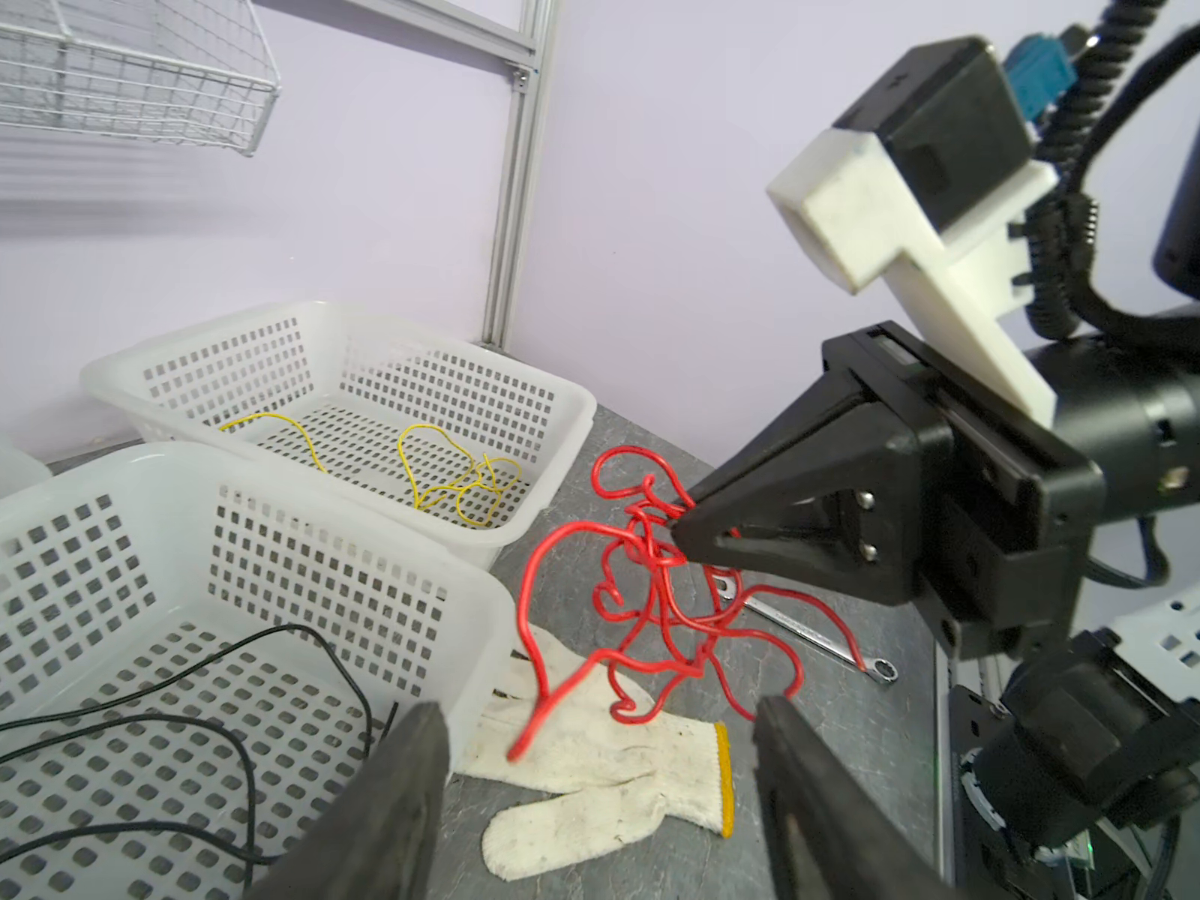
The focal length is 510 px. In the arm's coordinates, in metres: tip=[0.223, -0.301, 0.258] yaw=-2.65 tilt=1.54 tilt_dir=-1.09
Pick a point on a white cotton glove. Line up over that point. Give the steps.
White cotton glove: at (629, 776)
Spot straight below the gripper: below the image
Offset right in the image ≈ 0.080 m
Offset up in the image ≈ 0.131 m
Image right, in the arm's axes = (cos(yaw), sin(yaw)) = (cos(-2.65), sin(-2.65)) = (-0.882, -0.472)
Image up, in the arm's axes = (-sin(yaw), cos(yaw)) = (0.472, -0.882)
Move = offset right · image right + offset up · image up = 0.080 · (-0.882, -0.472) + 0.131 · (0.472, -0.882) = (-0.009, -0.153) m
Goal = tip + move = (0.223, -0.301) + (-0.009, -0.153) = (0.214, -0.454) m
Length of the move = √((-0.009)² + (-0.153)²) = 0.153 m
Lined up to begin with (within 0.02 m)? 0.153 ≥ 0.02, so no
